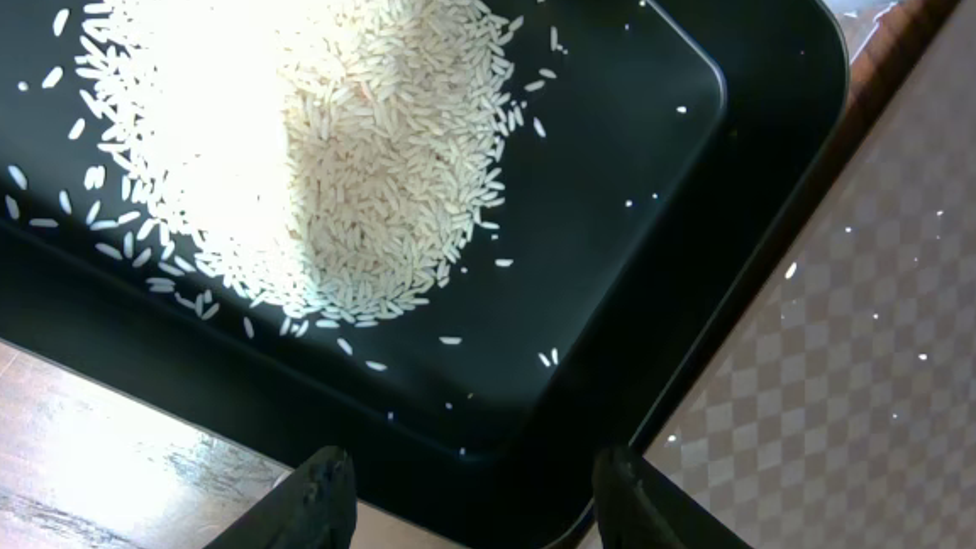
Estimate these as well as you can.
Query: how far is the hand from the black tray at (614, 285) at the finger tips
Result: 0.122 m.
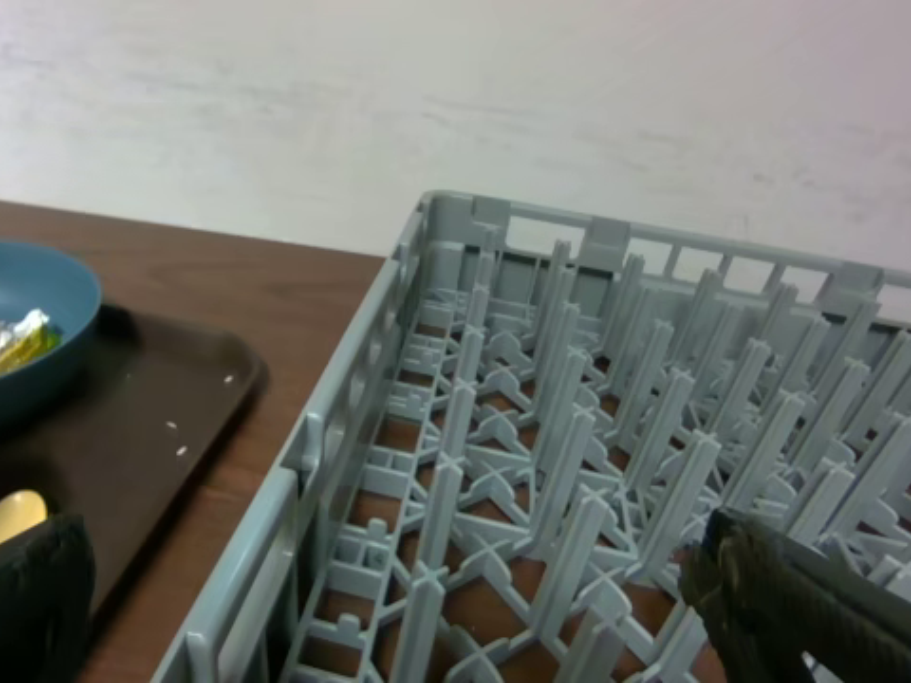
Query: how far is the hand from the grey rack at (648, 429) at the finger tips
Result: 0.271 m.
